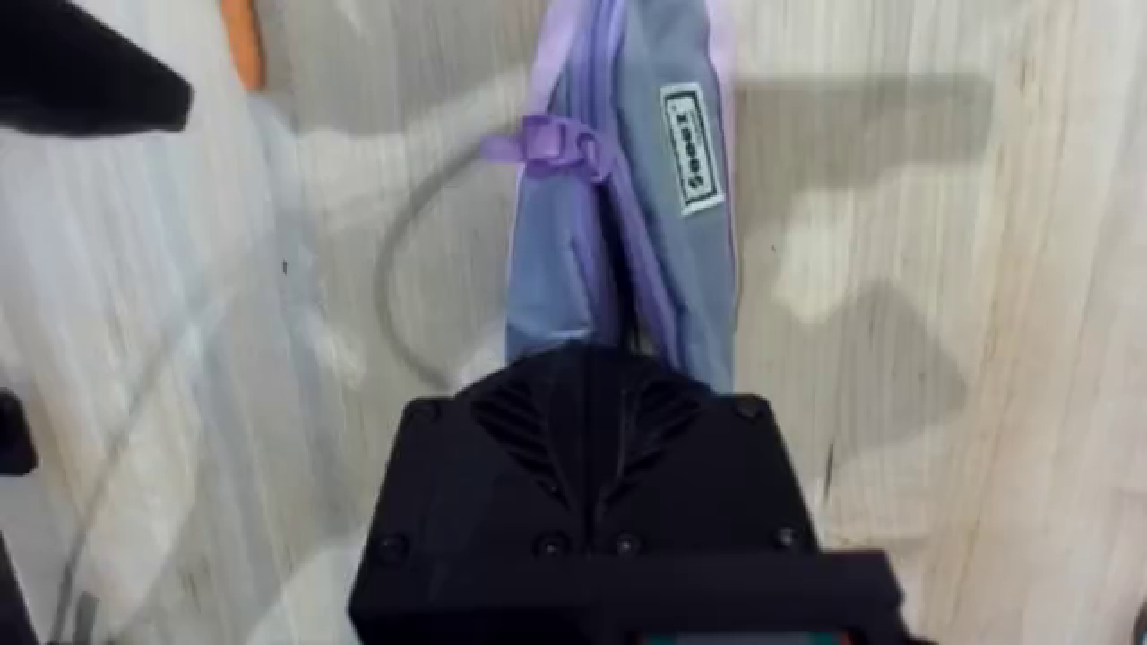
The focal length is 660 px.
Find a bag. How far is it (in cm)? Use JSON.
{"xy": [622, 249], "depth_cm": 19.5}
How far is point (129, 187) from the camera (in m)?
0.297
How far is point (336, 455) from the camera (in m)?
0.326
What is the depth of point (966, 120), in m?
0.245
